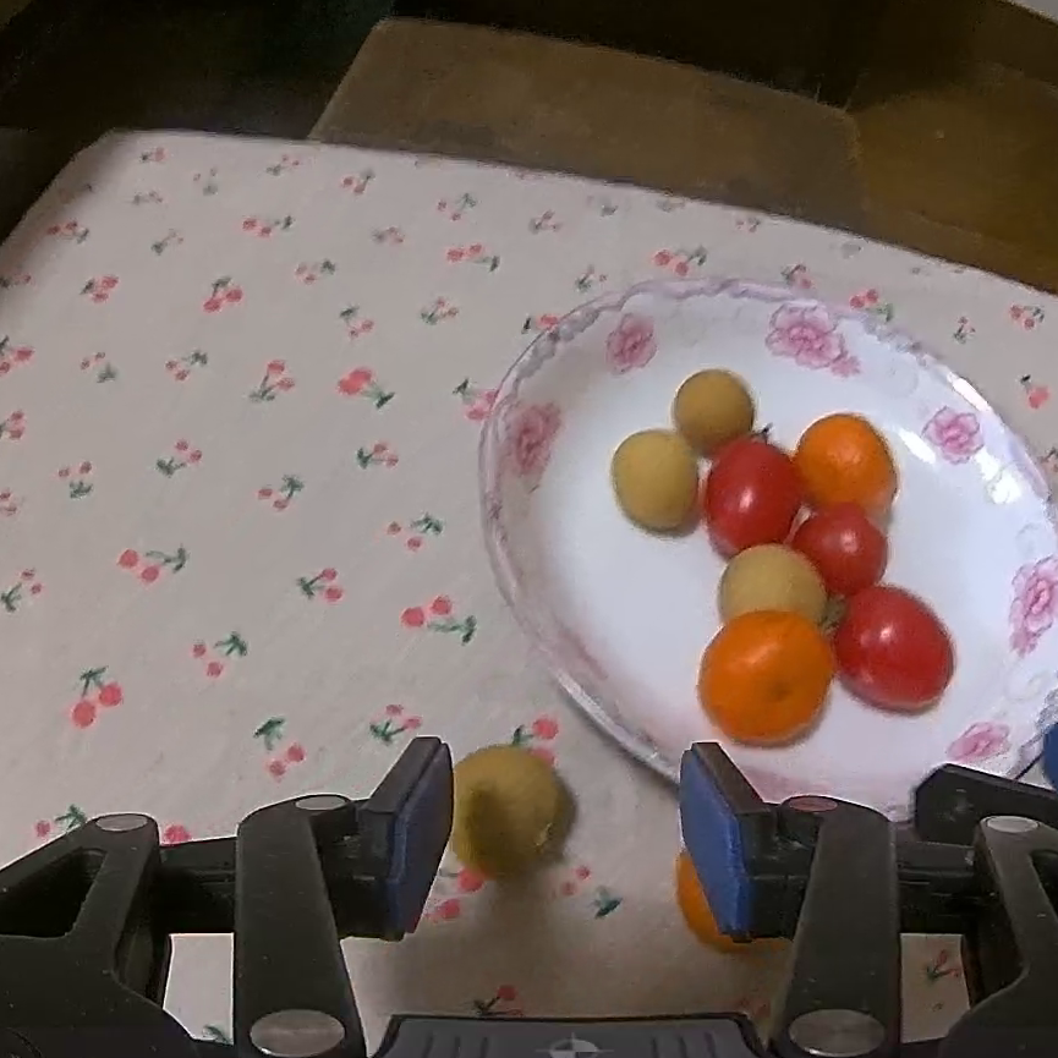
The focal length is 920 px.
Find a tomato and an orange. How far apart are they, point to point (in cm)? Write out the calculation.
Tomato: pixel (891, 645), depth ~ 23.6 cm
Orange: pixel (768, 667), depth ~ 22.0 cm
Offset in the image plane ~ 3.8 cm
Depth offset = 23.6 - 22.0 = 1.6 cm
Total distance = sqrt(offset in the image plane**2 + depth offset**2) = sqrt(3.8**2 + 1.6**2) = 4.1 cm
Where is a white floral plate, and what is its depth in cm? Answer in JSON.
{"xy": [619, 606], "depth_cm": 25.4}
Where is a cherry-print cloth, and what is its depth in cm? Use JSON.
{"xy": [149, 546], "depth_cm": 24.2}
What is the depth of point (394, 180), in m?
0.351
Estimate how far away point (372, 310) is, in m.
0.313
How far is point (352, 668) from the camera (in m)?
0.237
